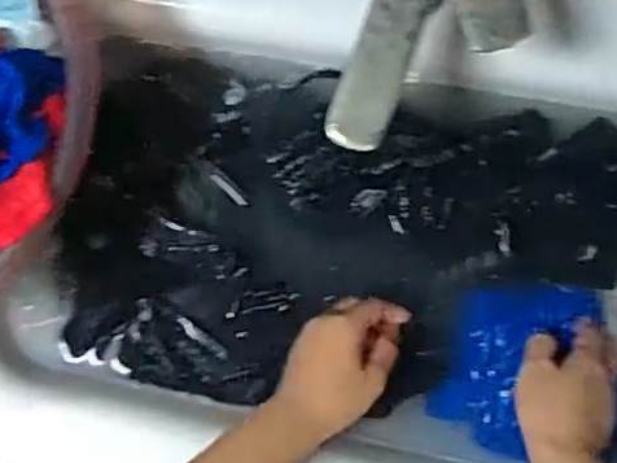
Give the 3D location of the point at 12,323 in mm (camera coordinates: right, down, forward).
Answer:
(-254, 79, 596)

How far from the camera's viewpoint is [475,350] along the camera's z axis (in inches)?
24.03

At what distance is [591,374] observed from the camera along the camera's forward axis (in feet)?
1.828

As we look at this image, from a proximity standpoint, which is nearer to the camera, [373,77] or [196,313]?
[373,77]

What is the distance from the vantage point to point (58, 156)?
455 millimetres

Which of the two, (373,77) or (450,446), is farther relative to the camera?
(450,446)

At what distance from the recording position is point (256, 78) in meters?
0.625

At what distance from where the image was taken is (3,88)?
43.8cm

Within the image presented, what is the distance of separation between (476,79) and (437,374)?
24.4 cm

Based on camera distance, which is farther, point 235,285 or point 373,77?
point 235,285

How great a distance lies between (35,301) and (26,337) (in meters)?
0.032

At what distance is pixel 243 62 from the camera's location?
619 mm

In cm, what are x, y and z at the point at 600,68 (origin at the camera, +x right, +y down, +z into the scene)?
(22.9, -13.1, 62.1)

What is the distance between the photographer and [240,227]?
24.36 inches

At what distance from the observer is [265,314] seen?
24.11 inches

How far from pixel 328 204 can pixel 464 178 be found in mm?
113

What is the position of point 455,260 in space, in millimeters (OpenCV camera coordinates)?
(117, 23, 619)

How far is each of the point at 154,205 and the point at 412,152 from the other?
0.724 ft

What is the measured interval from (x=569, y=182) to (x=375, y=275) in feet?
0.574

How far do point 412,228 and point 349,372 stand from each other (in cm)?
15.6

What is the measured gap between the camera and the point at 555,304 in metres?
0.621
